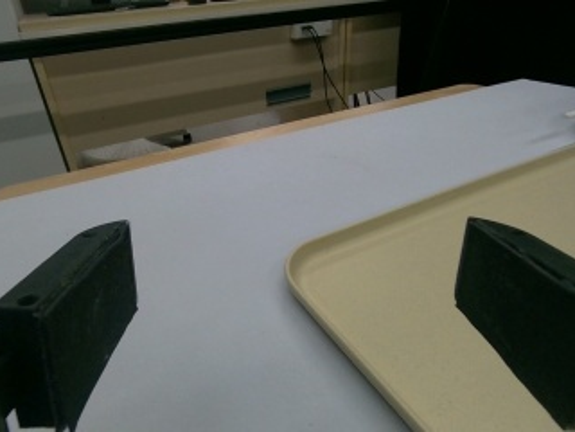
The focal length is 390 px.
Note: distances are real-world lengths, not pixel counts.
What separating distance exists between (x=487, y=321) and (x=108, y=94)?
1.374 metres

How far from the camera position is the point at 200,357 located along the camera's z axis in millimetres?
200

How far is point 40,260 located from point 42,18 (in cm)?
112.4

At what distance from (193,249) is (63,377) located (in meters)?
0.223

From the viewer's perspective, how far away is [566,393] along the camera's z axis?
0.242 feet

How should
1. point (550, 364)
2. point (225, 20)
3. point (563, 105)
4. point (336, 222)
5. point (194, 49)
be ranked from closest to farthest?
1. point (550, 364)
2. point (336, 222)
3. point (563, 105)
4. point (225, 20)
5. point (194, 49)

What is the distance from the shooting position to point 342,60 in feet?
5.236

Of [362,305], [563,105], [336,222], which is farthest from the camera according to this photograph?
[563,105]

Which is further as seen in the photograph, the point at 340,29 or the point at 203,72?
the point at 340,29

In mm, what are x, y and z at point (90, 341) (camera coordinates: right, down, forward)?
(-38, 24, 73)

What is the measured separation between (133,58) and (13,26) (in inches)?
13.18

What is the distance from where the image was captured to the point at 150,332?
215mm

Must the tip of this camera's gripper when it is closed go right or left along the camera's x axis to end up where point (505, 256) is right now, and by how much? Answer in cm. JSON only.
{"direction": "right", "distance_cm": 4.6}

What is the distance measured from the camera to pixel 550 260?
80 millimetres

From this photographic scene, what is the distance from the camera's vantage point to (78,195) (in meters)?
0.367

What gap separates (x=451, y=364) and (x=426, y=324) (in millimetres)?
26

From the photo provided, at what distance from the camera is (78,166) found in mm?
1284

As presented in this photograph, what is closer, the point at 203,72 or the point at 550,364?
the point at 550,364

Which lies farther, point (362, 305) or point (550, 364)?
point (362, 305)

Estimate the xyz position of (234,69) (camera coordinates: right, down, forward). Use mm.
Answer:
(-195, -533, 1406)

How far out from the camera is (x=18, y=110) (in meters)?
1.104

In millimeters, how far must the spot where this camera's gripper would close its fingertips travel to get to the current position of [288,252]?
164

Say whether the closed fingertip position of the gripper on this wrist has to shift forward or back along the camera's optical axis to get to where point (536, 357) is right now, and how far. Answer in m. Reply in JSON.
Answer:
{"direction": "back", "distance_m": 0.034}

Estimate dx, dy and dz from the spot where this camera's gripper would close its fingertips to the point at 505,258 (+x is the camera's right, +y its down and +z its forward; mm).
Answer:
(46, 1, -27)

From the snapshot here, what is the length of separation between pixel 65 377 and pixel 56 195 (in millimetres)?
363

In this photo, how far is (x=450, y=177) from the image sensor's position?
0.371 m

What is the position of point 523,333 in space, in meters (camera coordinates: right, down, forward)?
(0.048, 0.024, 0.083)
